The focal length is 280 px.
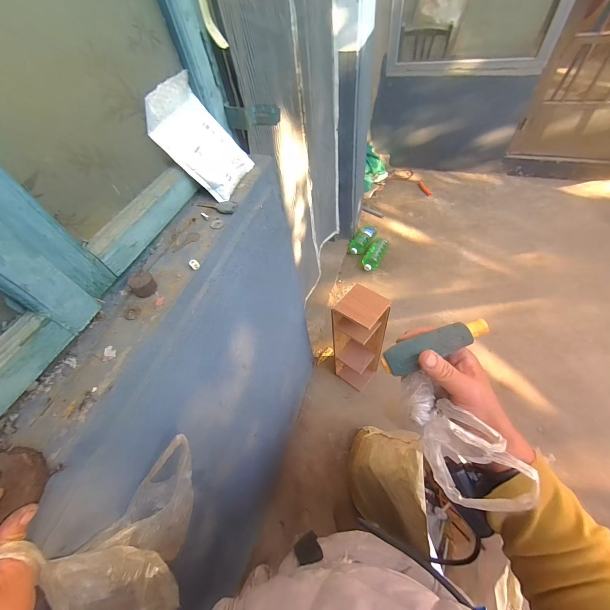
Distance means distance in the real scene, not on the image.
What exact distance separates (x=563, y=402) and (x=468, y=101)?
2.13 metres

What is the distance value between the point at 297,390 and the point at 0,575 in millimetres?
1020

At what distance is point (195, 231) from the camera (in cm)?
48.2

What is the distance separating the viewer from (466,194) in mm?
2208

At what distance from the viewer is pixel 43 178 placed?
0.33 metres

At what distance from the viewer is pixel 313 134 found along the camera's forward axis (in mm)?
1351

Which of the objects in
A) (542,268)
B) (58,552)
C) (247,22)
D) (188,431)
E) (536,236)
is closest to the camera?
(58,552)

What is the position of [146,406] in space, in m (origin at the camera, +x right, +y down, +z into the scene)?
(-0.218, 0.140, 0.383)

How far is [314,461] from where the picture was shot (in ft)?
3.91

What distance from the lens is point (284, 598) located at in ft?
0.68

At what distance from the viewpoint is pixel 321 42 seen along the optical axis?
1.10m

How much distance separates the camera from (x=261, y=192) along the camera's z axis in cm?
57.5

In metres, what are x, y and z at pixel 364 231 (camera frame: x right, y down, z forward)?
(0.398, -0.493, 1.879)

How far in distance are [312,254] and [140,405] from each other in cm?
115.2

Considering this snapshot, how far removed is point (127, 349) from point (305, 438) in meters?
1.06

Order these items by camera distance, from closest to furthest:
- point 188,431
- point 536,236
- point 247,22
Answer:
point 188,431, point 247,22, point 536,236

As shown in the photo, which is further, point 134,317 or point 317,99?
point 317,99

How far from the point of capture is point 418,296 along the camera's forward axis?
5.411 feet

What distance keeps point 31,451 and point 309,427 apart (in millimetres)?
1122

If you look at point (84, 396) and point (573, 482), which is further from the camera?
point (573, 482)

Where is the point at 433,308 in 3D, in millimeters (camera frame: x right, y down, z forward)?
(732, 20, 1590)

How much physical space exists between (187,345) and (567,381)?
1.66m
